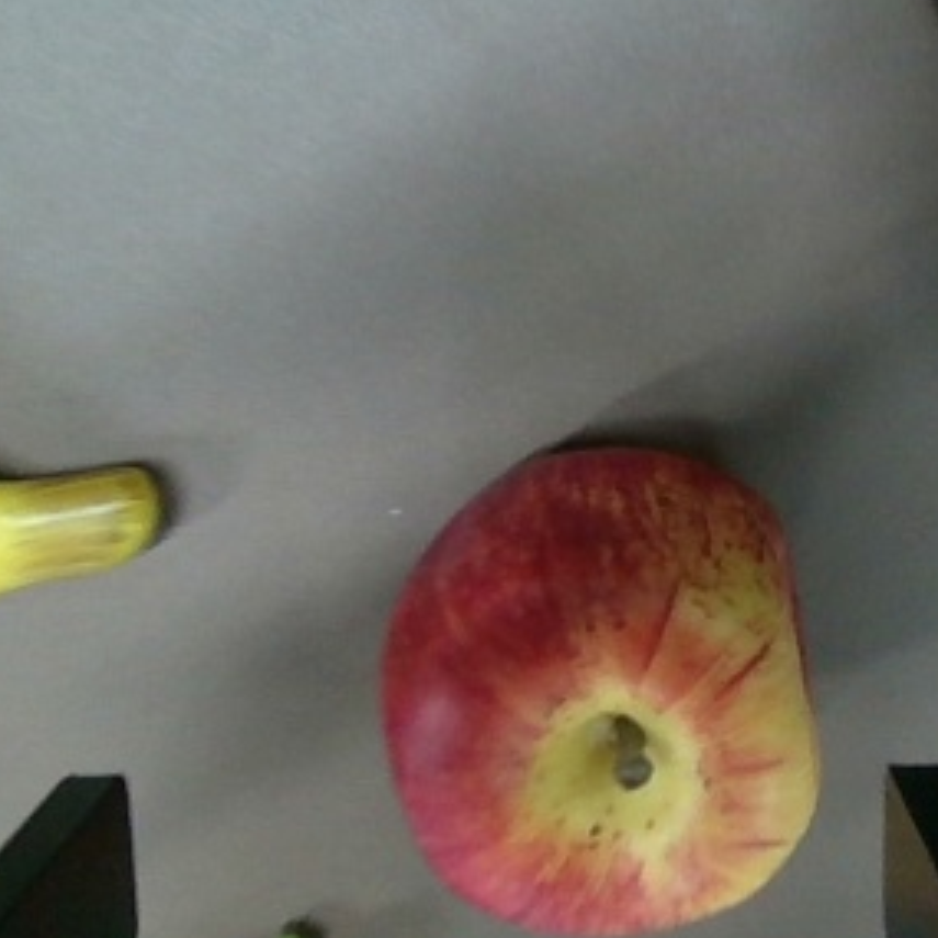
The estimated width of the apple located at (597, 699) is 61 mm.
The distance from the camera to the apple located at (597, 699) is 180 mm.
